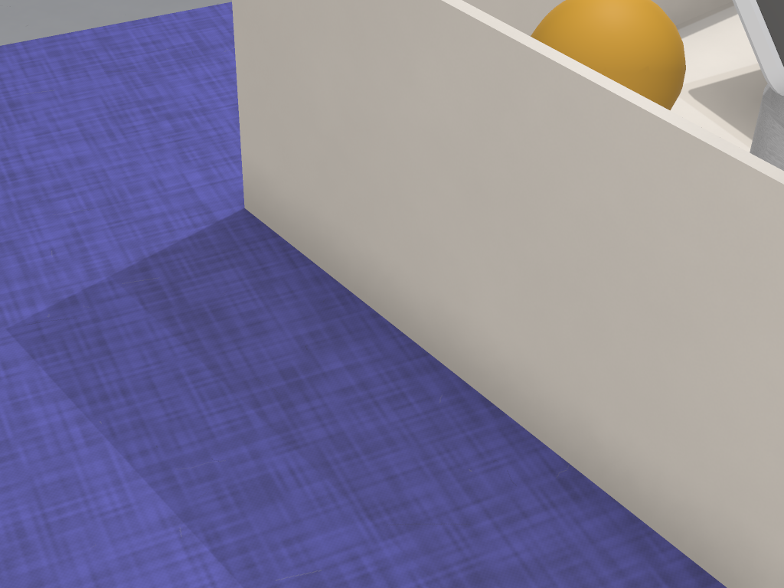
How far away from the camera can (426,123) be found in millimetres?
513

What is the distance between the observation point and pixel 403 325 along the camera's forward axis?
0.589 m

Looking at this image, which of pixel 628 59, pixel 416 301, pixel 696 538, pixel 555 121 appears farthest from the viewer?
pixel 628 59

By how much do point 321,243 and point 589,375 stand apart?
0.172 meters

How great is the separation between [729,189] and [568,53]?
230mm

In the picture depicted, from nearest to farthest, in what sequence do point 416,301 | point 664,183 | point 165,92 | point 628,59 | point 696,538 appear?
1. point 664,183
2. point 696,538
3. point 416,301
4. point 628,59
5. point 165,92

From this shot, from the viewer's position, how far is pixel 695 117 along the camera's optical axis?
73.9 centimetres

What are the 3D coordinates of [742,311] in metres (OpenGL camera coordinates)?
(0.113, -0.006, -0.419)

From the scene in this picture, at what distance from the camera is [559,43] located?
620mm

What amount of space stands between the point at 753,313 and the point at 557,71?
0.105 metres

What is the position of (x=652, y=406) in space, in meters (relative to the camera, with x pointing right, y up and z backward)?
(0.095, -0.041, -0.474)

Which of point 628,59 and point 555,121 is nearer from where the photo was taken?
point 555,121

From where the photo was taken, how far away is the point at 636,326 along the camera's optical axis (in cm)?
46.3

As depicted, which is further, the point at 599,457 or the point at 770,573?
the point at 599,457

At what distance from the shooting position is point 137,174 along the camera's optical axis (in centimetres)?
68.7

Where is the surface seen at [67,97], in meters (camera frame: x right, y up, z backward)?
(-0.187, 0.113, -0.748)

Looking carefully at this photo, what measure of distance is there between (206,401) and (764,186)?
26.2 centimetres

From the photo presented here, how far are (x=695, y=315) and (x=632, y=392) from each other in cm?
5.3

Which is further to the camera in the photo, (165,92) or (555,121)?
(165,92)

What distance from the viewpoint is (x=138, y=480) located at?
0.517 m

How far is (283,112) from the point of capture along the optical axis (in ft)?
1.959

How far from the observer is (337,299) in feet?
1.998

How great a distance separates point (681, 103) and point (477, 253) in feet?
0.924
